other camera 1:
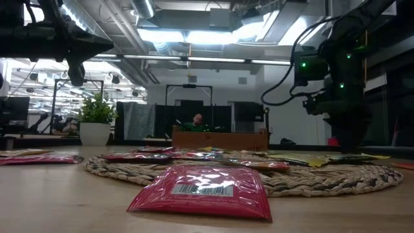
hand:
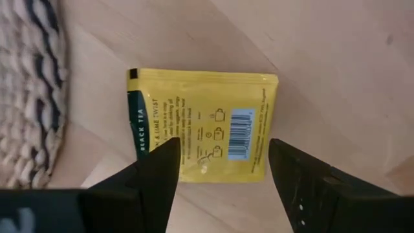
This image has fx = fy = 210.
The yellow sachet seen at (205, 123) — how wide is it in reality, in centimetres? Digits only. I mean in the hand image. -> 7.6
